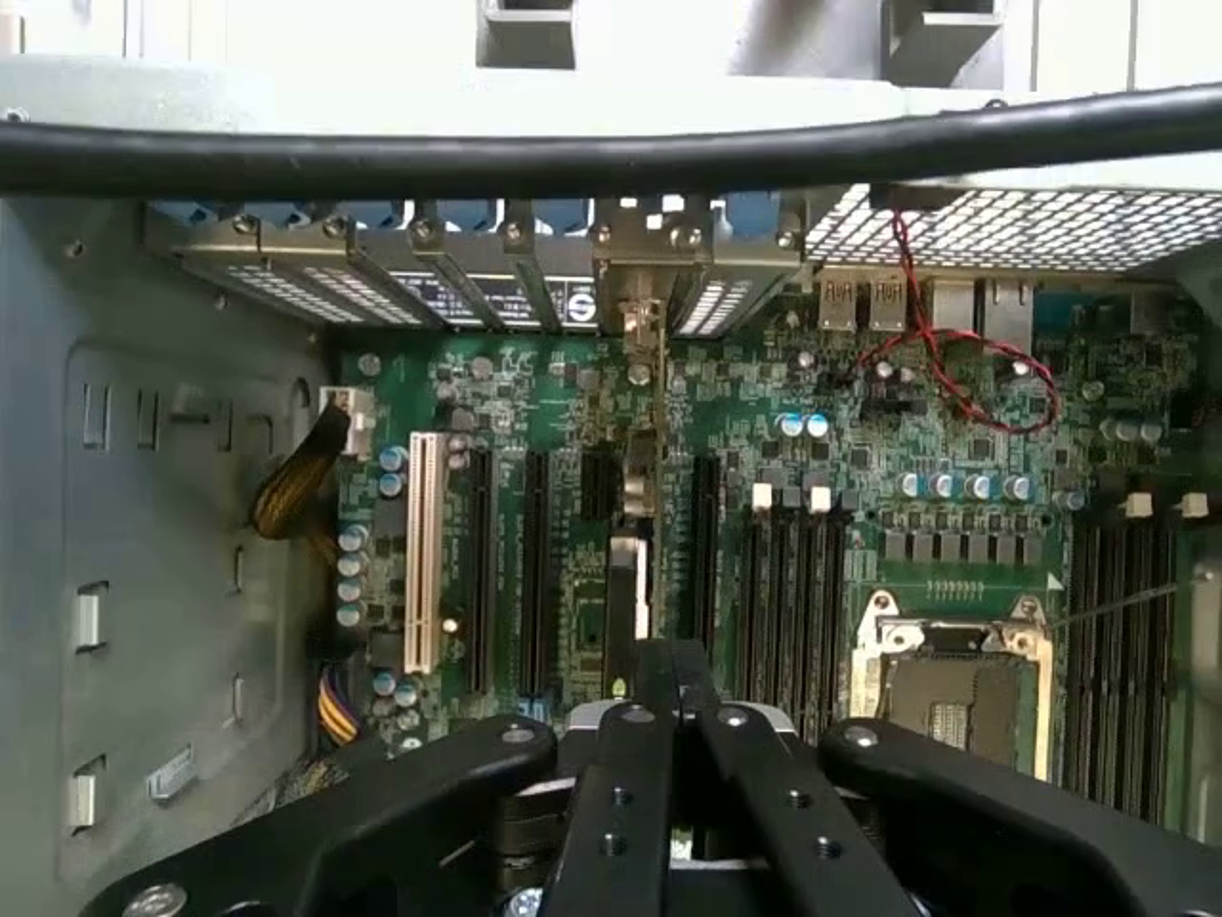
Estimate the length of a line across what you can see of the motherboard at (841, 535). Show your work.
True size ~ 31.2 cm
Endpoints: (341, 501), (1175, 558)
Size in the image = sqrt((1175 - 341)**2 + (558 - 501)**2) = 836 px
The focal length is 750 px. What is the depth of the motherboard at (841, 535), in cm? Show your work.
Distance = focal length * true size / size in the image = 750 * 31.2 / 836 = 28.0 cm
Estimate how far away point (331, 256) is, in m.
0.171
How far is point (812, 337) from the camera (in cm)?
27.5
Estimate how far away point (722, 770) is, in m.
0.098
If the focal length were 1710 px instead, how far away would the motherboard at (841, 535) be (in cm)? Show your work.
Distance = focal length * true size / size in the image = 1710 * 31.2 / 836 = 63.8 cm
